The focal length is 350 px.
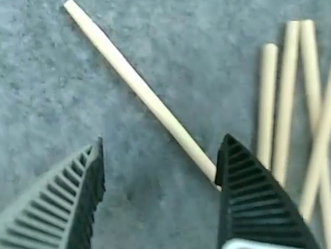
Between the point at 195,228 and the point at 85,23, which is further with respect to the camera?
the point at 195,228

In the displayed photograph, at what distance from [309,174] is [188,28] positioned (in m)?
0.10

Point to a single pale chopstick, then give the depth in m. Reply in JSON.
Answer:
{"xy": [136, 84], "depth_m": 0.139}

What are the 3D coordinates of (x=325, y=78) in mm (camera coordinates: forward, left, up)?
(172, -77, 22)

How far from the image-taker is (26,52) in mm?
128

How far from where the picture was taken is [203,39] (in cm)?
14.9

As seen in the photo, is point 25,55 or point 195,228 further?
point 195,228

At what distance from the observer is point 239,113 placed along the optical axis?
164 mm

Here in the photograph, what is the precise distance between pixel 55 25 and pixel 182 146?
2.89 inches

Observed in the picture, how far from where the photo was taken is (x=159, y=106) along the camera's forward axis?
14.5 cm

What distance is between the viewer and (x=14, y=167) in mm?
138

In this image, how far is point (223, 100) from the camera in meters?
0.16

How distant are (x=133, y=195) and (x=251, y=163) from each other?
0.07 meters

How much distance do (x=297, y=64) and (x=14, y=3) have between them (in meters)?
0.13

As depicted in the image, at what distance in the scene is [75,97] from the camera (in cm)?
13.8

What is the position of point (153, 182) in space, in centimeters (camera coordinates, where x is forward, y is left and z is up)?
(16.0, 0.6, -2.6)

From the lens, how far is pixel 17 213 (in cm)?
9.0
